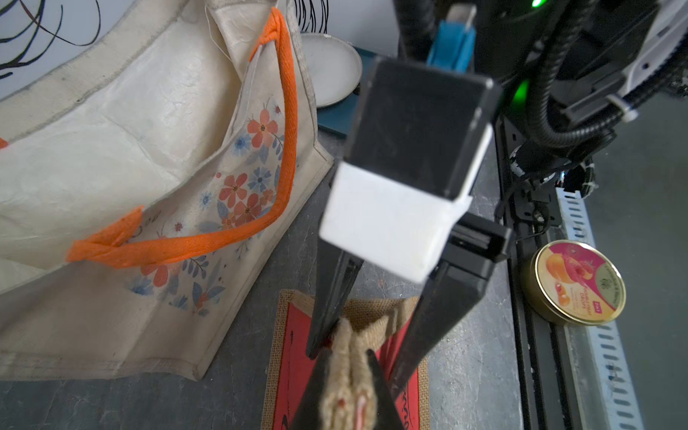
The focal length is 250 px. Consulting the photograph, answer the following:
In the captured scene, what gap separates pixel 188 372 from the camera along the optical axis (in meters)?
0.292

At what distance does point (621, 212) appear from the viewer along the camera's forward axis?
0.395 metres

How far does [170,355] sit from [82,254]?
0.202m

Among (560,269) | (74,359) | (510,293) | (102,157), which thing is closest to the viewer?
(74,359)

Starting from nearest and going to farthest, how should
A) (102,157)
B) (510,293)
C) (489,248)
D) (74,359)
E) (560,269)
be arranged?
(489,248) < (74,359) < (102,157) < (560,269) < (510,293)

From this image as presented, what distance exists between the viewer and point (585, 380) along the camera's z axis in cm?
29.9

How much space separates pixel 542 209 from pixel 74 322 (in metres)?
0.527

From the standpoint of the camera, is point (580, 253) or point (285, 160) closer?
point (285, 160)

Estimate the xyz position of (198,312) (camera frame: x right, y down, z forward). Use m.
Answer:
(-0.168, 0.105, 0.293)

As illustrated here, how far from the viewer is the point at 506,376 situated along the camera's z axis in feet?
0.993

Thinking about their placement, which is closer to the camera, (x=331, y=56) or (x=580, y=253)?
(x=580, y=253)

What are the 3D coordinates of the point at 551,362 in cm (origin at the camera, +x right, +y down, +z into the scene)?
(26.0, 17.3, 30.9)

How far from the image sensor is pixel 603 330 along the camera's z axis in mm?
323

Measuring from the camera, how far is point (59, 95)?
225 mm

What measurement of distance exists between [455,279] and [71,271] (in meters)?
0.188

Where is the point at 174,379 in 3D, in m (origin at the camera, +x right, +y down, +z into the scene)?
(-0.200, 0.181, 0.298)

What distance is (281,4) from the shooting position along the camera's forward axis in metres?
0.213

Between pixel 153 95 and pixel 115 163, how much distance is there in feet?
0.245

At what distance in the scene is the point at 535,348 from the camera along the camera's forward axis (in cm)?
31.6

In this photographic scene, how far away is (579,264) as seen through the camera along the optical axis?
1.035 ft

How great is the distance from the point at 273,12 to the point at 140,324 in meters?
0.262

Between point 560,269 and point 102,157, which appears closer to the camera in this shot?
point 102,157

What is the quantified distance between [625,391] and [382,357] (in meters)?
0.380
